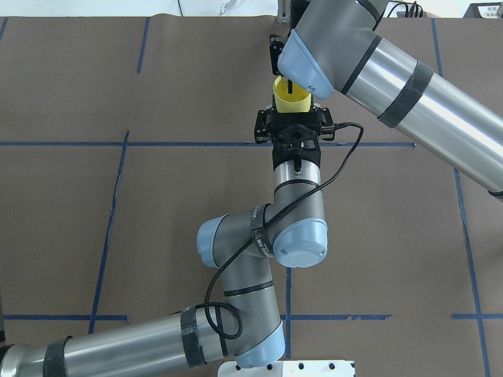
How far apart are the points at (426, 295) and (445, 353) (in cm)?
11.5
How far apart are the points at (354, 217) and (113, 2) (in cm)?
106.3
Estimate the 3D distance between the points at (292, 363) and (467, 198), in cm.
53.3
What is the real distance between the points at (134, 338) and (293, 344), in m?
0.343
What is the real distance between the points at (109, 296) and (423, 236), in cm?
68.8
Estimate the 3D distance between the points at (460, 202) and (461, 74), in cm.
36.5
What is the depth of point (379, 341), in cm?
74.2
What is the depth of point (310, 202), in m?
0.521
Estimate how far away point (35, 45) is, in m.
0.997
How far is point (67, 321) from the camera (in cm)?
74.8
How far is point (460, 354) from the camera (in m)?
0.735
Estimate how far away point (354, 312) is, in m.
0.762
